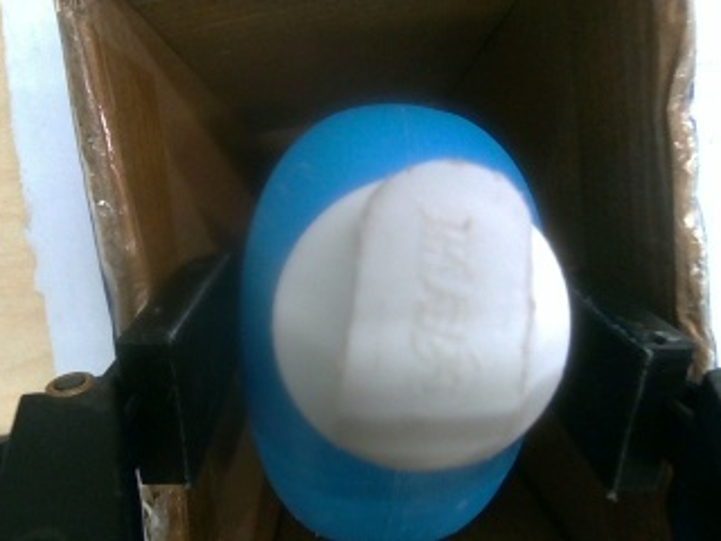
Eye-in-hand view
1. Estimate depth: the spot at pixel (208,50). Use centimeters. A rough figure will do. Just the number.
12
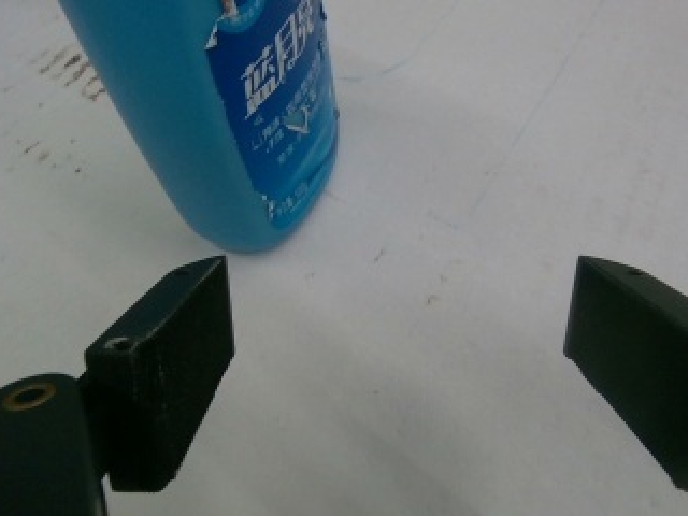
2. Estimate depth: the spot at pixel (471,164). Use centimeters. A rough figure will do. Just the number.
20
